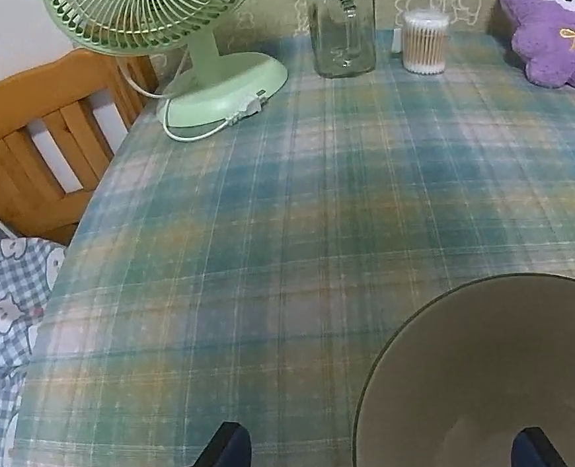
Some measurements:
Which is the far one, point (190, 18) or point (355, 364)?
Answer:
point (190, 18)
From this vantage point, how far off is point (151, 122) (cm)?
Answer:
50.2
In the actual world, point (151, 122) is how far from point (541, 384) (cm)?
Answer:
51.1
